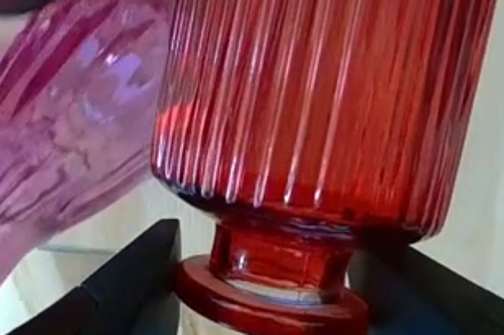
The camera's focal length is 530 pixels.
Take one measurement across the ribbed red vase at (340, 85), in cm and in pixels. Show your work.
True size ≈ 4.9 cm
Opposite edges: (169, 50), (470, 113)
Apparent size = √((470 - 169)² + (113 - 50)²) = 308 px
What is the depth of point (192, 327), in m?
0.327
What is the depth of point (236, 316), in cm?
7.9
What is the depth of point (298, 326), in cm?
7.9
